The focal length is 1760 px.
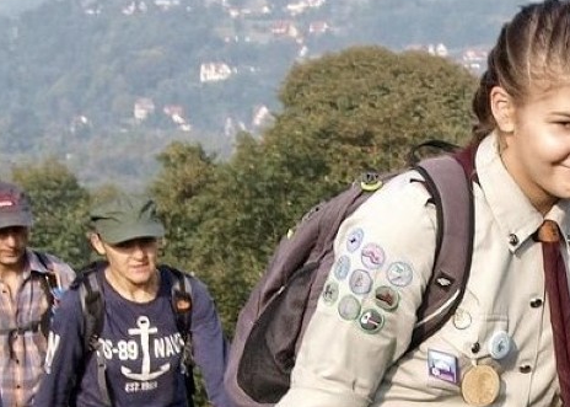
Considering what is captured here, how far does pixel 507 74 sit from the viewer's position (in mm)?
2548

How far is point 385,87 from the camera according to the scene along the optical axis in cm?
6051

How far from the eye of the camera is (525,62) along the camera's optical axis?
252cm

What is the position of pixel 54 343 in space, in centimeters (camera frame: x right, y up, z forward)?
(-70, -42, 531)

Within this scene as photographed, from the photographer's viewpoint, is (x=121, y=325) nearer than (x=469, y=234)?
No

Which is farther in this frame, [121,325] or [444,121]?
[444,121]

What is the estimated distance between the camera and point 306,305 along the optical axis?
261 cm

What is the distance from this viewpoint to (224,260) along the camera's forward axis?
42.2m

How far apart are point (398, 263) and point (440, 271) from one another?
0.07m

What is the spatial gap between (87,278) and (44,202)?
220ft

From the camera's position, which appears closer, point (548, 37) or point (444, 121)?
point (548, 37)

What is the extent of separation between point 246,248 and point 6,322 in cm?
3662

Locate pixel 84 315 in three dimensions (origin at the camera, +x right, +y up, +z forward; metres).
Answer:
(-0.61, -0.34, 5.31)

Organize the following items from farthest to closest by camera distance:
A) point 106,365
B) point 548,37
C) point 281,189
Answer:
1. point 281,189
2. point 106,365
3. point 548,37

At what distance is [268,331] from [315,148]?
45707 millimetres

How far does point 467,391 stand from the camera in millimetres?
2559

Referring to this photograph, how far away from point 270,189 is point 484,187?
4252cm

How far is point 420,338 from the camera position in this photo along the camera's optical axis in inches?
100

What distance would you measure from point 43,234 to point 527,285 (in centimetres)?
6087

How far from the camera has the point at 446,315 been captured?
252cm

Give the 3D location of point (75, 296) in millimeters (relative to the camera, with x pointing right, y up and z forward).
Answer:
(-640, -286, 5365)

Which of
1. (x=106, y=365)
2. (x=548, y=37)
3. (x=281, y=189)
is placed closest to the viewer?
(x=548, y=37)

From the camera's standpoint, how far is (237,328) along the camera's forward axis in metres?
2.75
